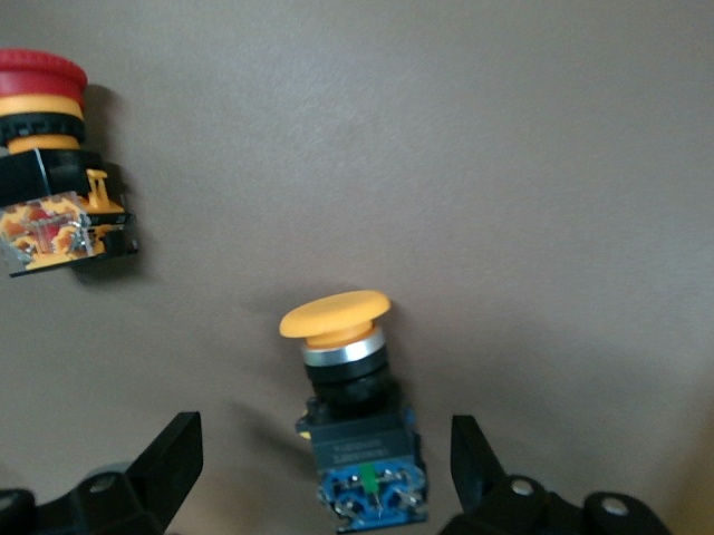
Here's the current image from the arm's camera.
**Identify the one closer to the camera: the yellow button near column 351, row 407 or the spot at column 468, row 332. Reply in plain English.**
The closer one is the yellow button near column 351, row 407.

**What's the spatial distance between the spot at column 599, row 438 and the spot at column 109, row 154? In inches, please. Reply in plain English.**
Around 8.8 inches, point to point.

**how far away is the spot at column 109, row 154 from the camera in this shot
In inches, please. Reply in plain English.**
Close to 6.8 inches.

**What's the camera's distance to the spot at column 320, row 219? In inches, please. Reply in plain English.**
Roughly 6.6 inches.

